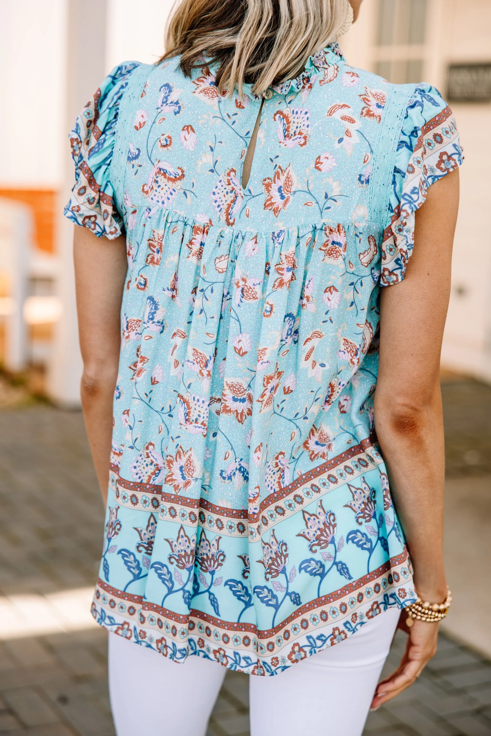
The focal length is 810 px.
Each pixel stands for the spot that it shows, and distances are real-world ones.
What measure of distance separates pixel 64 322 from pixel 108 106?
514 cm

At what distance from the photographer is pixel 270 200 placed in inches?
46.2

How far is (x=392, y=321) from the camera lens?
48.0 inches

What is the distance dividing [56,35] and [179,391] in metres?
8.33

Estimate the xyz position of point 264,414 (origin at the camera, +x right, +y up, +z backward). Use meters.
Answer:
(0.03, -0.07, -1.20)

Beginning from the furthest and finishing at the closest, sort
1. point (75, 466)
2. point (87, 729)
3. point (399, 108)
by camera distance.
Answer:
1. point (75, 466)
2. point (87, 729)
3. point (399, 108)

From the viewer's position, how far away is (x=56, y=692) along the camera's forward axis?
2875mm

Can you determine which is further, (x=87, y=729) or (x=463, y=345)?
(x=463, y=345)

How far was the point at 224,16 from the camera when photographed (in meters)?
1.21

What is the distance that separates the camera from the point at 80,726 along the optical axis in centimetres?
270

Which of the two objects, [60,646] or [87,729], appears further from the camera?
[60,646]

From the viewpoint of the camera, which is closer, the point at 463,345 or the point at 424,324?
the point at 424,324

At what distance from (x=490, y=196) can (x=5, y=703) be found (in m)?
6.75

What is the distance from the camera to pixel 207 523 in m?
1.28

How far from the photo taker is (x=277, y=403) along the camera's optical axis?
123 cm

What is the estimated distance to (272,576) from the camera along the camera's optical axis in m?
1.24

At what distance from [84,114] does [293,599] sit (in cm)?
84

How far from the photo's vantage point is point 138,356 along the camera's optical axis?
1.31m

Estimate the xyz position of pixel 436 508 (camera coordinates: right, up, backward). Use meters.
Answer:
(0.31, -0.23, -1.33)

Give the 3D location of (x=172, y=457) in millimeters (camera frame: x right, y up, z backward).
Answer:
(-114, -140, -1259)

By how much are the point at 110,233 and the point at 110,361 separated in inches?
9.8

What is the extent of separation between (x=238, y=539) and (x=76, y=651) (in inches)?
85.1

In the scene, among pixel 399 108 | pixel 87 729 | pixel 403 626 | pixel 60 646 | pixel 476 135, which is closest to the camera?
pixel 399 108
